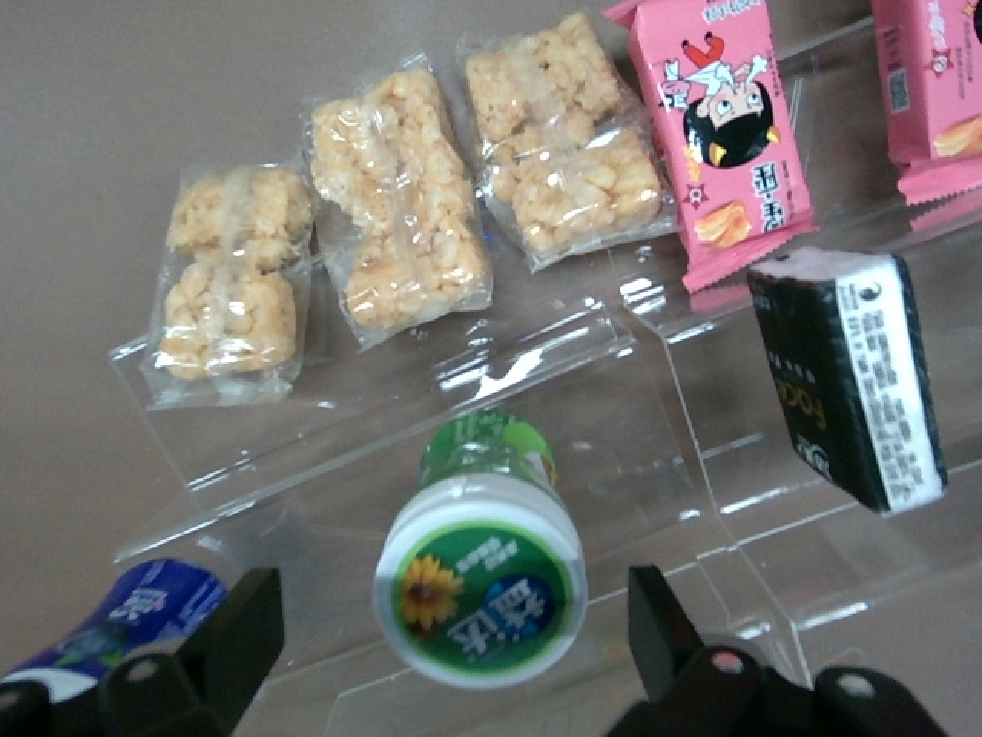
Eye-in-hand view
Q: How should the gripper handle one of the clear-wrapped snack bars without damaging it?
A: Gently, so it doesn't crumble.
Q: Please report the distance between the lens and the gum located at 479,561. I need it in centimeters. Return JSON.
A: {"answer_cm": 14.6}
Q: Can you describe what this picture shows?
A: A two-fingered black gripper is above a clear plastic tray setup with wrapped snack bars, pink snack packets, a dark packet and green and blue containers.
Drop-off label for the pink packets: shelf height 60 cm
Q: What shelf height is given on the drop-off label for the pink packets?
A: 60 cm
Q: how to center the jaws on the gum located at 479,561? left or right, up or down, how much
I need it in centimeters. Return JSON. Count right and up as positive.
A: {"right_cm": 0.5, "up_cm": 0.7}
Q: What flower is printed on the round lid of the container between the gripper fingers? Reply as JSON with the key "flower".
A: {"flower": "sunflower"}
